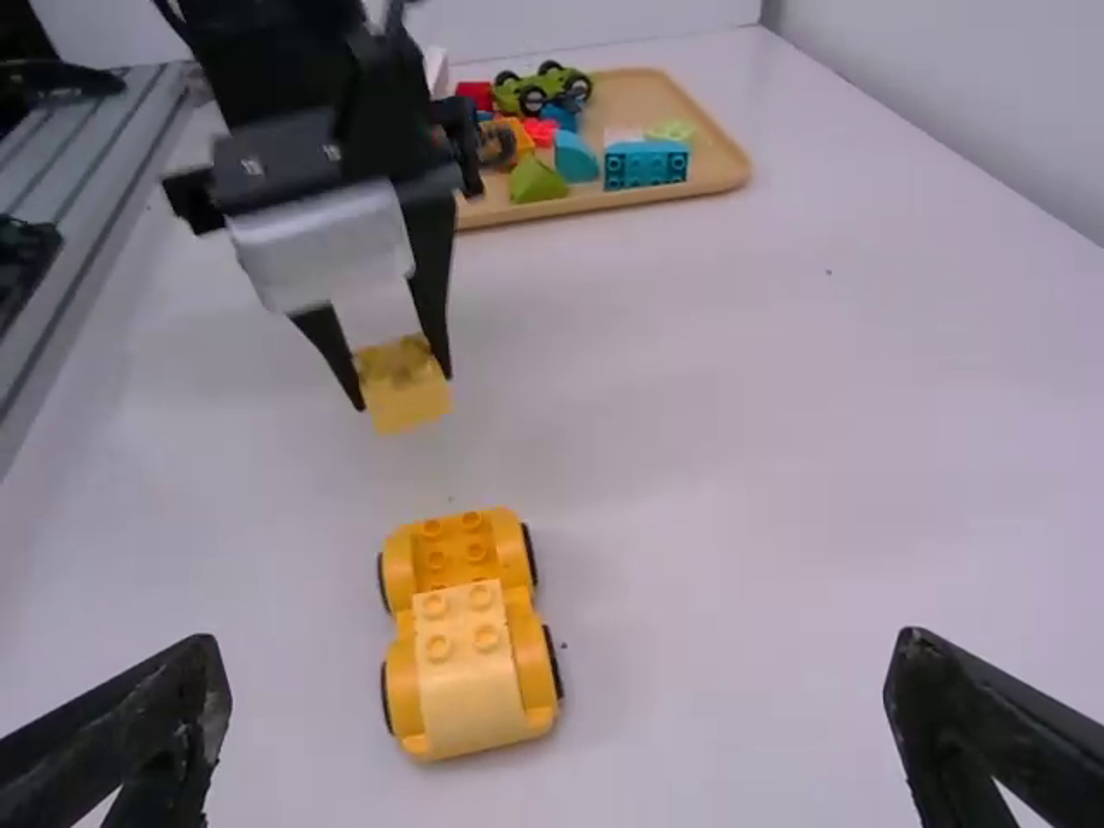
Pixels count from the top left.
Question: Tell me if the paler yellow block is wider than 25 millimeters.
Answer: Yes.

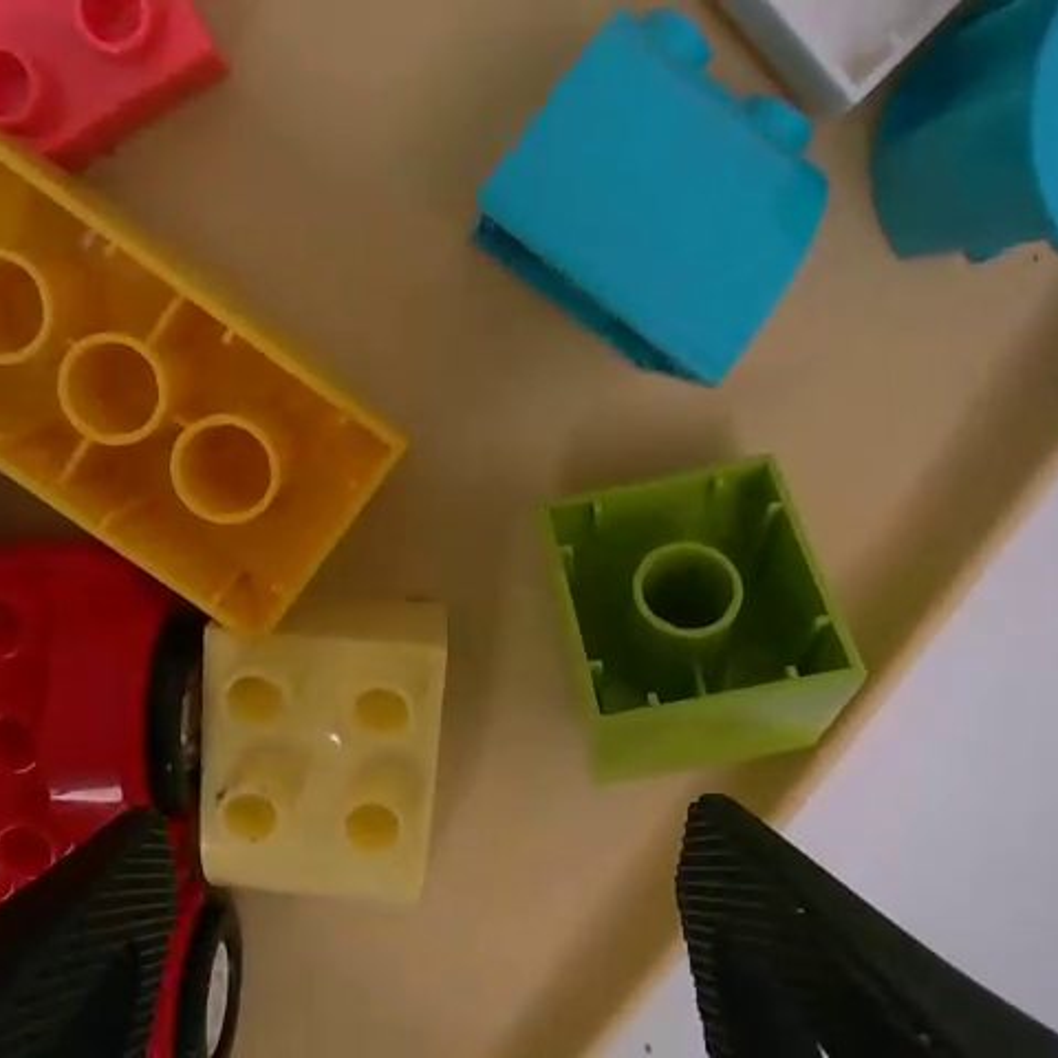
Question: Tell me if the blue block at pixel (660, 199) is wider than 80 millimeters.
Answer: No.

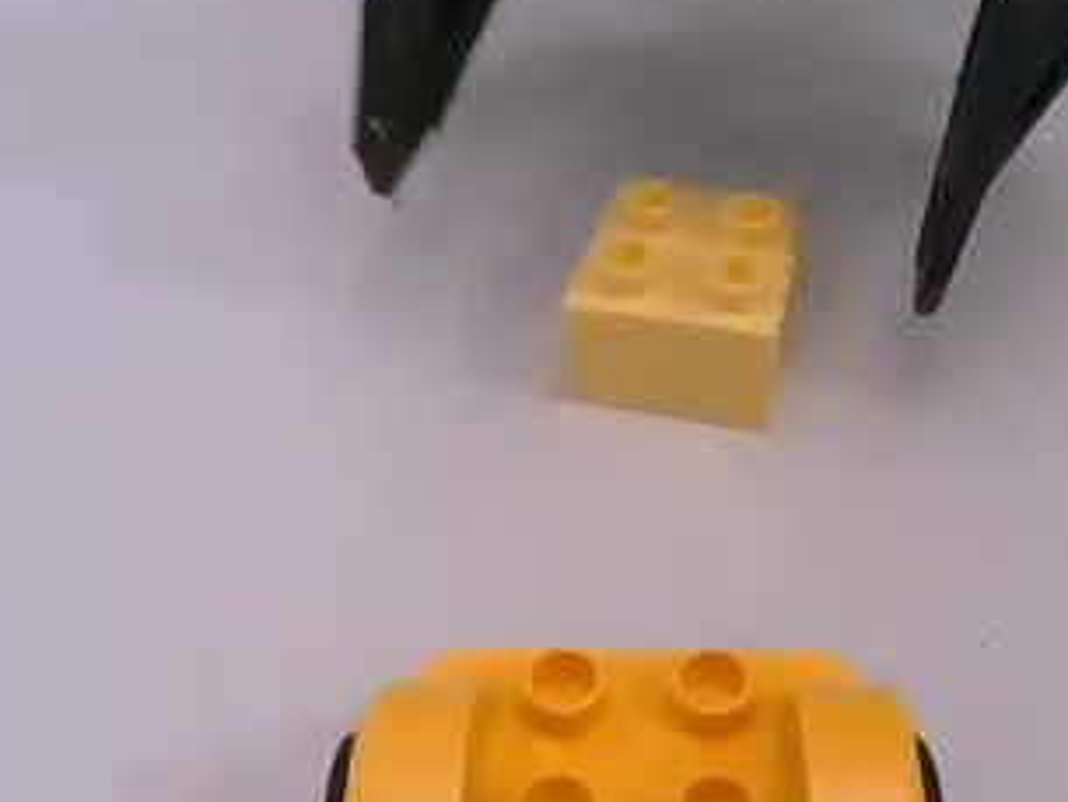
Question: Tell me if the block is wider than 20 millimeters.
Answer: Yes.

